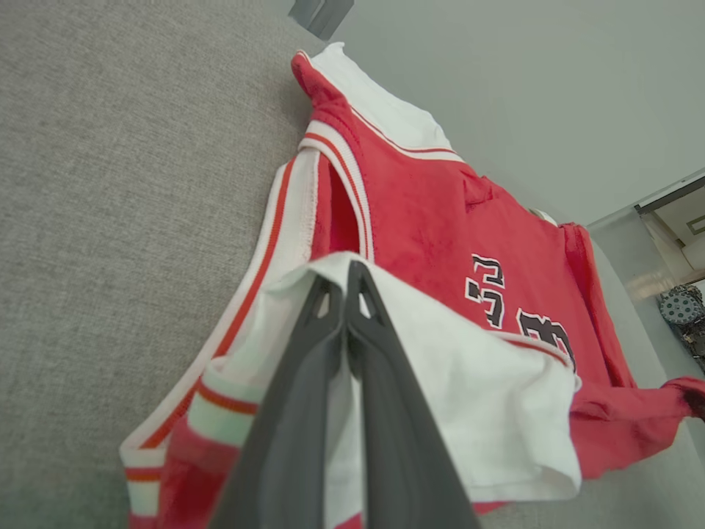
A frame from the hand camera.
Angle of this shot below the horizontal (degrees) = 44
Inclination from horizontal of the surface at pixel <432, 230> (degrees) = 24
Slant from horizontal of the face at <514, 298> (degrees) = 3
